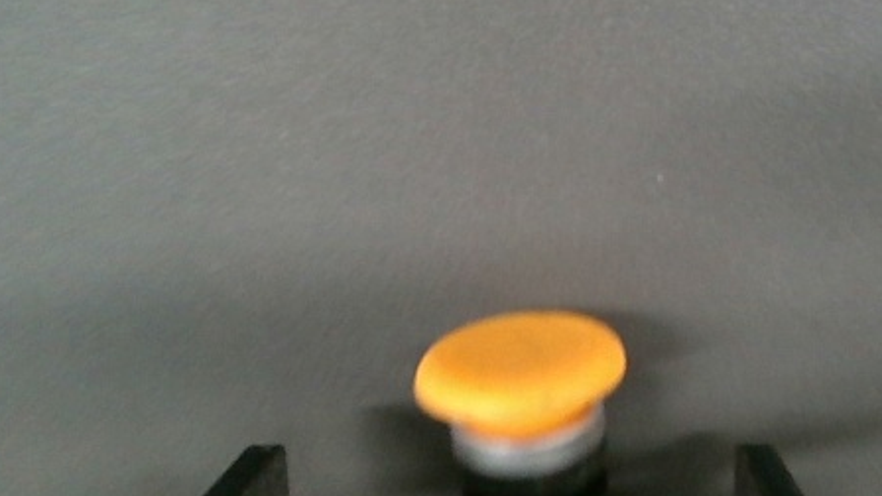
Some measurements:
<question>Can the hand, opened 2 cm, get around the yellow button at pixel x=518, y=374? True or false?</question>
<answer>false</answer>
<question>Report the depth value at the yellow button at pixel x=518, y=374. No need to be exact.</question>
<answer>Estimated at 14 cm.</answer>
